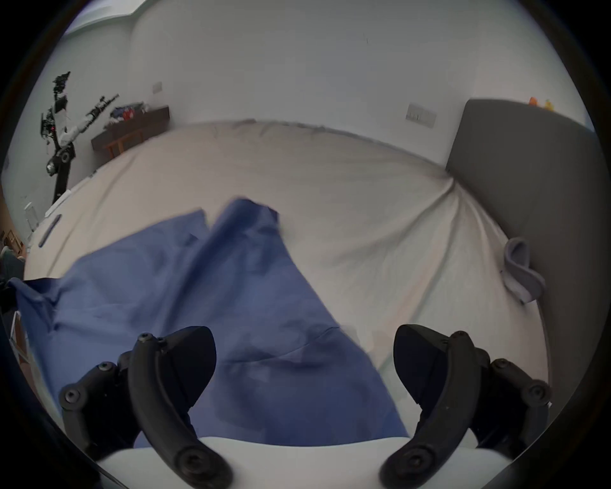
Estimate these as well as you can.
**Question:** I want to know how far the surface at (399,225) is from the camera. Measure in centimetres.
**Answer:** 29.5 cm.

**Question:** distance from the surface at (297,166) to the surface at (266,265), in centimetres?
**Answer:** 32.1 cm.

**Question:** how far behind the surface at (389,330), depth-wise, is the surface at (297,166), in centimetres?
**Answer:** 27.3 cm.

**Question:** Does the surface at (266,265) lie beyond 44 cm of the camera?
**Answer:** No.

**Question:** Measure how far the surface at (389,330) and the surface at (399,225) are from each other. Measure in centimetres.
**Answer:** 19.8 cm.

